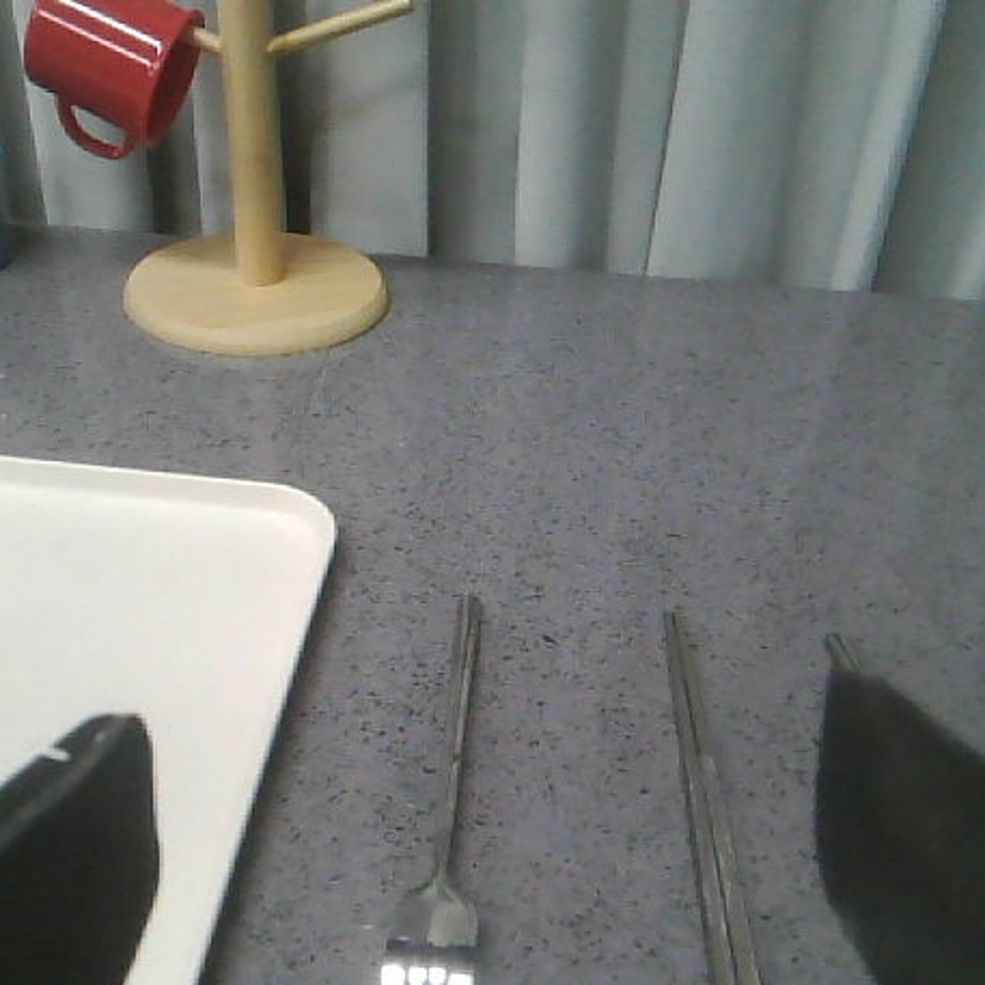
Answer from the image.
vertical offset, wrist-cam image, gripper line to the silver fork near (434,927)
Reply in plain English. 5.9 inches down in the tool frame.
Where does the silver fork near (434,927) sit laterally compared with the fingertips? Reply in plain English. It comes to 0.6 inches to the left.
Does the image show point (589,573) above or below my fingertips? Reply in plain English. Point (589,573) appears above the fingertips in the image.
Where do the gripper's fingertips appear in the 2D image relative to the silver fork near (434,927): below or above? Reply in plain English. The gripper's fingertips appear above the silver fork near (434,927) in the 2D image.
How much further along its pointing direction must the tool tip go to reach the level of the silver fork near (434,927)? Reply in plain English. Roughly 5.5 inches.
